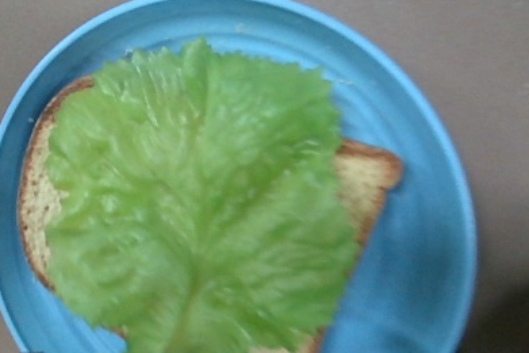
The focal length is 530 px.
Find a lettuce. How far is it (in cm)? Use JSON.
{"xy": [195, 221], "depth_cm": 18.6}
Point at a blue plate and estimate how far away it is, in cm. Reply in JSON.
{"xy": [411, 261], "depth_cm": 19.7}
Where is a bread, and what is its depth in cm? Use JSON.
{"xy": [365, 188], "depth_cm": 18.7}
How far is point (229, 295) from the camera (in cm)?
19.0
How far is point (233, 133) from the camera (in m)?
0.18
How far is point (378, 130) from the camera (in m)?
0.19
